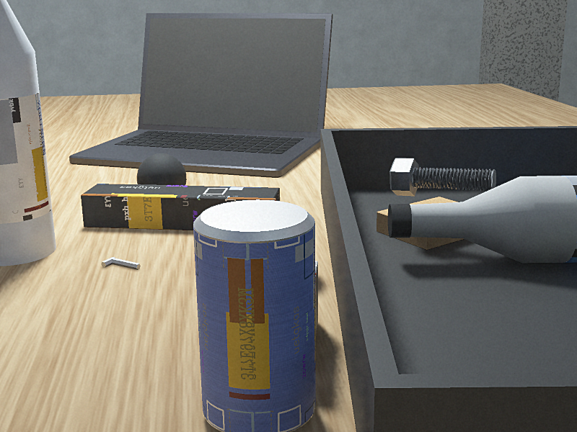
Operator: Give me the range from the camera to the bolt @ (417, 177). [centimeters] Leave out the unit.
Robot: 69.6
Operator: How far is the box @ (160, 204) away from pixel (56, 224)? [centimeters] Leave out the unit.
Robot: 12.1
Operator: Which one is closer up, the box @ (160, 204) or the can @ (256, 315)?
Robot: can
Operator: am i right that pixel (56, 224) is further from camera than the laptop @ (227, 93)
Answer yes or no.
Robot: no
Operator: Depth-wise, which is further back, pixel (337, 44) or pixel (366, 277)?
Robot: pixel (337, 44)
Operator: Camera distance of pixel (146, 293)? [centimeters] Leave out the unit.
Robot: 61.8
Operator: i need the depth for pixel (234, 399)
[centimeters] Leave out the unit.
Robot: 40.8
Operator: At what distance from the camera does pixel (500, 250) appear? [centimeters] Leave out the unit.
Robot: 64.9
